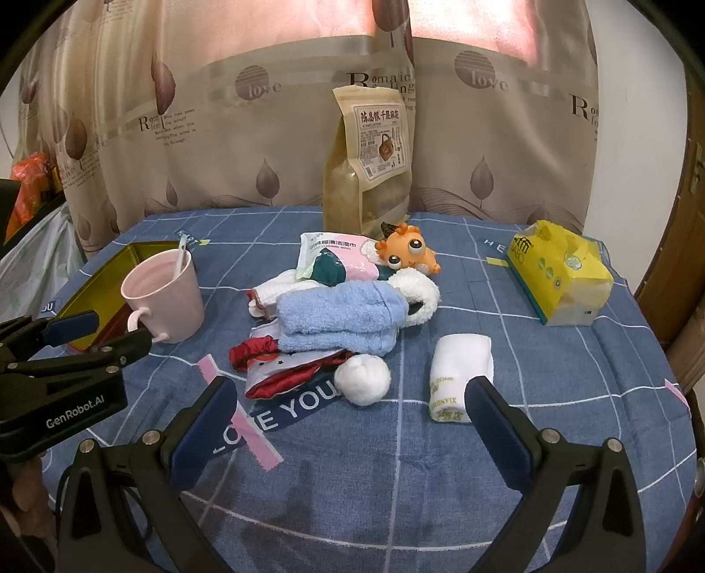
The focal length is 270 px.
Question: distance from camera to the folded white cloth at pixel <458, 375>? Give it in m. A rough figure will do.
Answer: 0.20 m

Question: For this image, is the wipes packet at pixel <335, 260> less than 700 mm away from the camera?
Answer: yep

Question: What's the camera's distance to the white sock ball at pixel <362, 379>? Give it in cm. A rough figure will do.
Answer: 20 cm

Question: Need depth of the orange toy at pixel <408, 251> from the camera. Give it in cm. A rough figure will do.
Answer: 29 cm

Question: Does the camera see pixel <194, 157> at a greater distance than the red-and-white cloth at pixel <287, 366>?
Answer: yep

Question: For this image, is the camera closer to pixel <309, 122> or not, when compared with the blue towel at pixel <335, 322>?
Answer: nope

